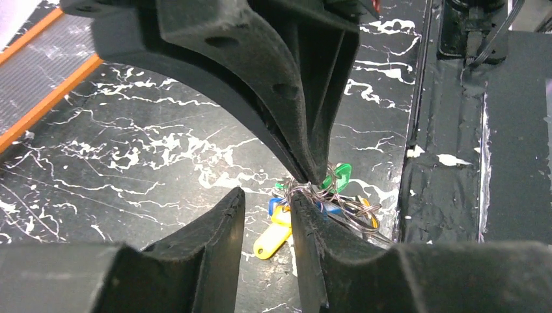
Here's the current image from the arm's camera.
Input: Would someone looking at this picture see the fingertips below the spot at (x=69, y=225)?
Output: No.
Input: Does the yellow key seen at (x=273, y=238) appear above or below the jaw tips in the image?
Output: Below.
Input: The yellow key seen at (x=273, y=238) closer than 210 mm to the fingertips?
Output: Yes.
